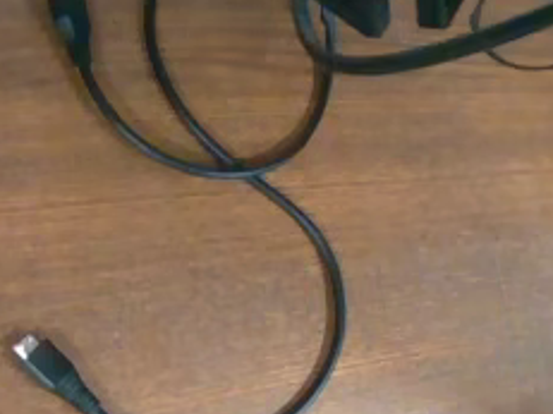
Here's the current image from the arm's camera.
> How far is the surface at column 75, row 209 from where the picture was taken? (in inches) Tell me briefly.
Roughly 15.2 in from the viewpoint.
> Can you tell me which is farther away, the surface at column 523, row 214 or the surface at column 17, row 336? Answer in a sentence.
The surface at column 523, row 214 is further away.
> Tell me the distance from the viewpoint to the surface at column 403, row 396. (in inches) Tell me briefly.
Roughly 16.8 in.
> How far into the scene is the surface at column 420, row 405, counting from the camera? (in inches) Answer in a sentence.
The surface at column 420, row 405 sits about 16.8 in away.
